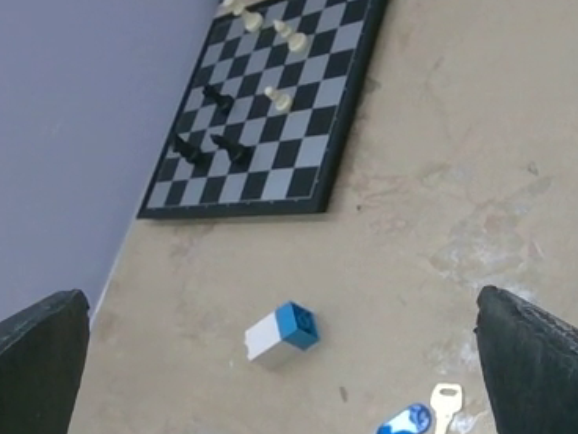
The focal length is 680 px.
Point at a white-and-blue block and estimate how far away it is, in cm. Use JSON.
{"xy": [281, 337], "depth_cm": 60.1}
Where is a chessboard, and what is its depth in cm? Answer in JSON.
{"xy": [248, 158], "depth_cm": 77.0}
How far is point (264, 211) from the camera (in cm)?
71.8
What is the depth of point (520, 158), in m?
0.553
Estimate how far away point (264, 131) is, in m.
0.773
